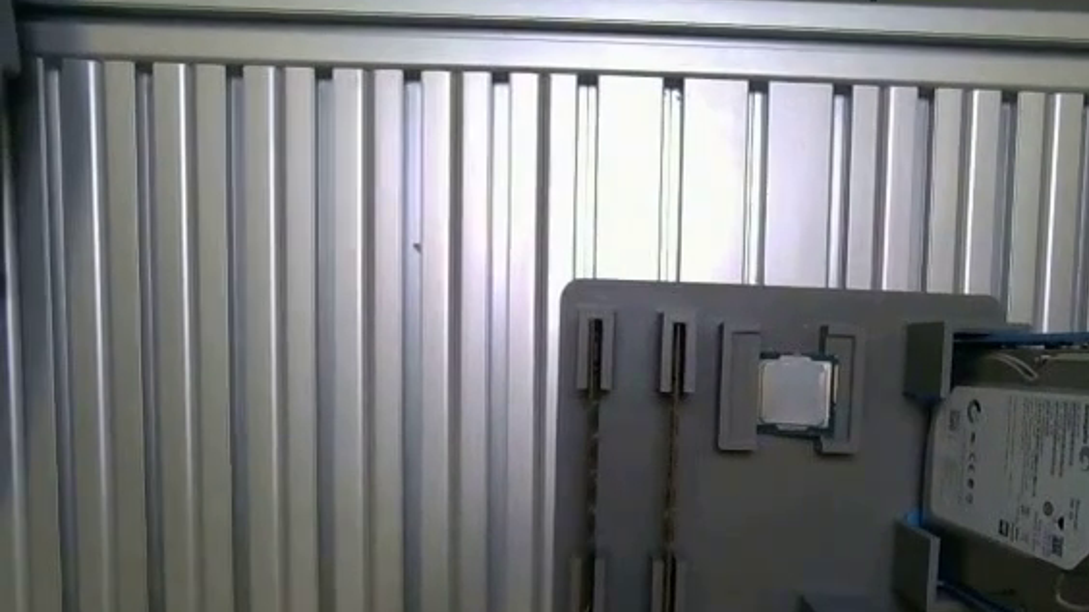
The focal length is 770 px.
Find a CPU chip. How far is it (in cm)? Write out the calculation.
Pixel: (790, 394)
Edges: (790, 432), (799, 355)
Apparent size = √((799 - 790)² + (432 - 355)²) = 78 px
Actual size ≈ 3.5 cm
Depth = focal length × actual size / apparent size = 770 × 3.5 / 78 = 34.6 cm
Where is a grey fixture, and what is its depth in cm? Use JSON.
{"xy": [773, 522], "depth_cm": 35.6}
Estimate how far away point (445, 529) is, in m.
0.358
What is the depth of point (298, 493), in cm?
35.5
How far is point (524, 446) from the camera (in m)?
0.357
